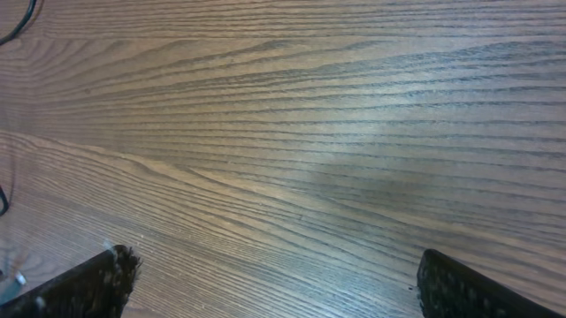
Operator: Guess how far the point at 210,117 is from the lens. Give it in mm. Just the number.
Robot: 263
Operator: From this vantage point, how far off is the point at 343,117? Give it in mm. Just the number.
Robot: 217
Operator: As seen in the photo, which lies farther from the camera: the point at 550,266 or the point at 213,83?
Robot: point at 213,83
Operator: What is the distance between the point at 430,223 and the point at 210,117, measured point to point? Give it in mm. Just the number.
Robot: 198
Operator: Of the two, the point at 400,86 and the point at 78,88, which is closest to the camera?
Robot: point at 400,86
